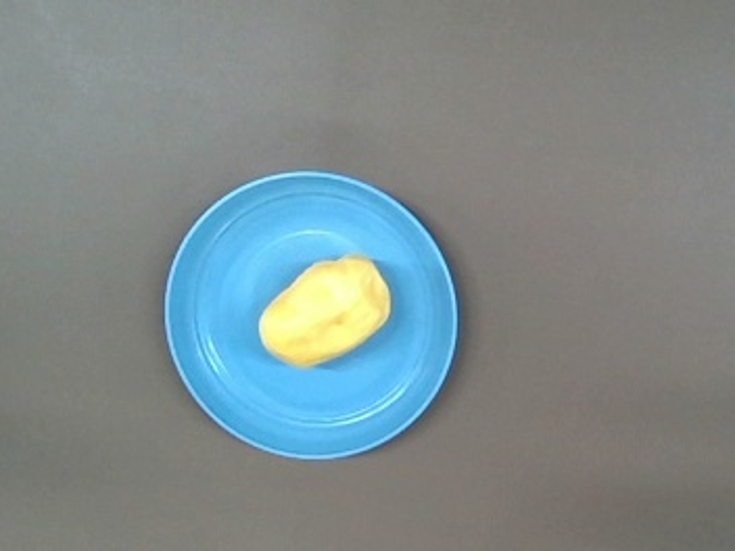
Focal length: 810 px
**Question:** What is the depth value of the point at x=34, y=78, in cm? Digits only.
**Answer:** 59.5

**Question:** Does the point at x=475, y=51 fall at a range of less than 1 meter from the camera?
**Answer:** yes

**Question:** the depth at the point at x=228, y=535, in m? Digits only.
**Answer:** 0.613

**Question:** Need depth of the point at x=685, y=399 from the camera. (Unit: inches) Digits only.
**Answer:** 22.1

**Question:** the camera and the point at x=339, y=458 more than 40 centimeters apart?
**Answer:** yes

